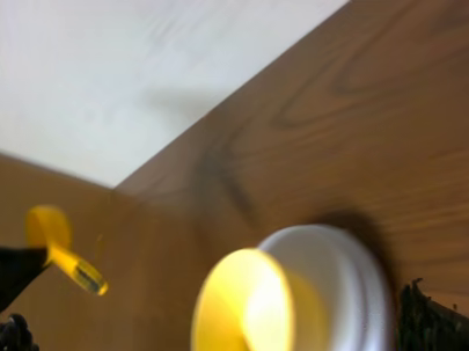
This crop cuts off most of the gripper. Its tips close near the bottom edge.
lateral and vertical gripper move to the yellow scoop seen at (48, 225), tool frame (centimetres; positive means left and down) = (17.1, 11.7)
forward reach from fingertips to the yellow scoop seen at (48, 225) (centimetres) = 29.0
